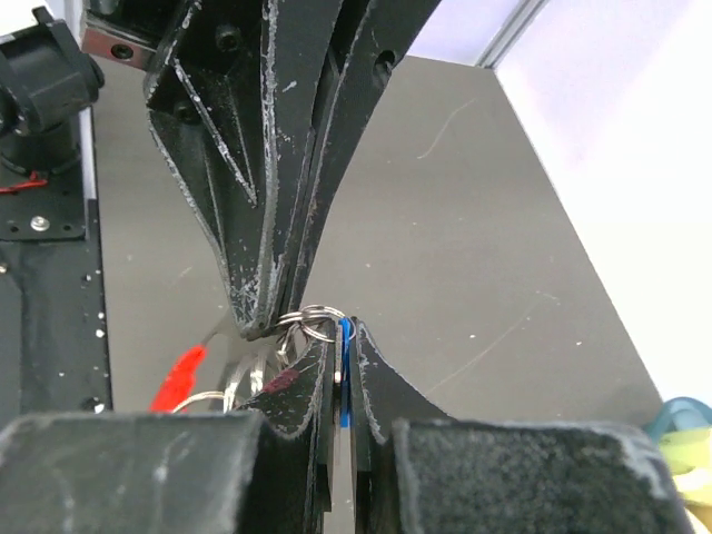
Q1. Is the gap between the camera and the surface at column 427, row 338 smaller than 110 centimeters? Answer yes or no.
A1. Yes.

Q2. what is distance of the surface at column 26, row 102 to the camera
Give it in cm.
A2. Approximately 32.5 centimeters.

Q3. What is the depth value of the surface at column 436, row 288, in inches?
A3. Approximately 22.3 inches.

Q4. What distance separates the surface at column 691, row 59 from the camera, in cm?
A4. Approximately 59.8 centimeters.

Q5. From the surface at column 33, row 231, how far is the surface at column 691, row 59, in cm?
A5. Approximately 82.8 centimeters.

